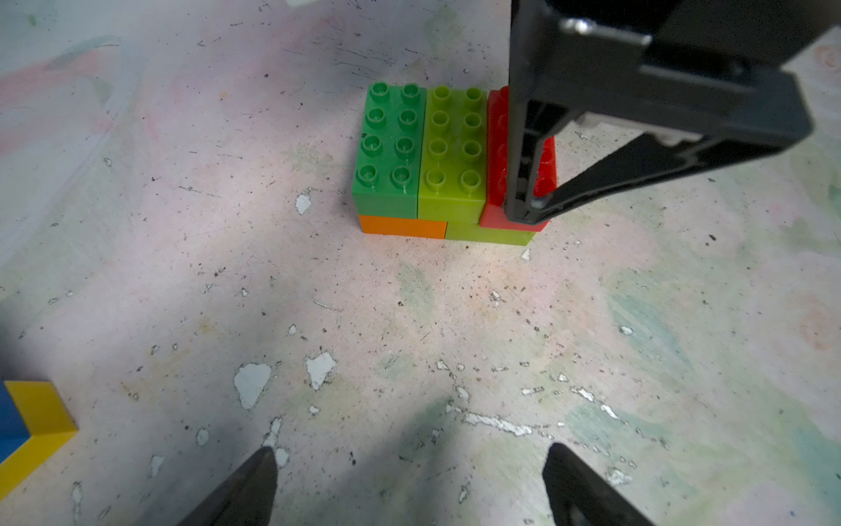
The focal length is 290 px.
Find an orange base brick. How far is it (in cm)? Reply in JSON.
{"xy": [375, 225], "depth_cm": 16.2}
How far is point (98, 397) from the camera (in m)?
0.150
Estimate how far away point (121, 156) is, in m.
0.192
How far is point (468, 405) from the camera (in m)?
0.143
